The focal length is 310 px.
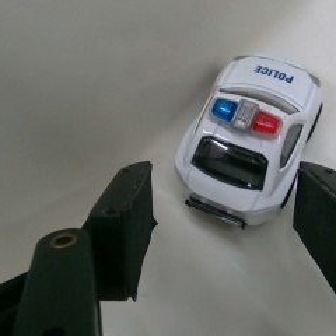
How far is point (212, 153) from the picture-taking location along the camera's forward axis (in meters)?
0.10

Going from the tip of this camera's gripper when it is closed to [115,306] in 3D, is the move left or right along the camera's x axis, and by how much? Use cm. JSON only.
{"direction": "left", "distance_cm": 4.1}

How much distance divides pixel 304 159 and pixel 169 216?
0.06 m

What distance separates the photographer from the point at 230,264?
0.383 ft

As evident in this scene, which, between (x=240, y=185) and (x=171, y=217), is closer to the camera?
(x=240, y=185)

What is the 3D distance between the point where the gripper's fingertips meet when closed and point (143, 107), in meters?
0.04

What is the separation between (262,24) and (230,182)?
0.07 meters

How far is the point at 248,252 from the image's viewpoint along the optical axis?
0.12 meters

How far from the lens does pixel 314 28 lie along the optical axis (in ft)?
0.42

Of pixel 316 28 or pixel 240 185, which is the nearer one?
pixel 240 185

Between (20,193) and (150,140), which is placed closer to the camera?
(20,193)

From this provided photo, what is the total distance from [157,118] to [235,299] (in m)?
0.08

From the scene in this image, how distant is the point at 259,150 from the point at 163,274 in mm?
63

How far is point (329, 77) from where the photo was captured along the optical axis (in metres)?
0.12

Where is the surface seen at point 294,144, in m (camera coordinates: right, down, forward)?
(0.042, -0.008, 0.098)

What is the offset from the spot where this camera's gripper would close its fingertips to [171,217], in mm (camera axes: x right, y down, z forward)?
(-18, 14, 14)

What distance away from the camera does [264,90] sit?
103 millimetres

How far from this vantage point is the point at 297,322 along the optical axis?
0.351ft

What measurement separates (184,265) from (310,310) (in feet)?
0.16

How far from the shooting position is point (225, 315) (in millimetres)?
113

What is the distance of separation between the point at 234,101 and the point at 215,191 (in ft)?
0.10

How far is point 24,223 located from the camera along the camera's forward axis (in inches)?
4.62

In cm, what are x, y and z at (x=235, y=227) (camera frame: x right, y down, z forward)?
(2.7, 2.4, 11.9)

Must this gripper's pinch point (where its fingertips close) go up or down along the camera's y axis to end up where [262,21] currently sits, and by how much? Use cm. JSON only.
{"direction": "up", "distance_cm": 6.8}

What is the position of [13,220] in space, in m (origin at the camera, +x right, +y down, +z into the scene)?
(-0.055, 0.019, 0.114)
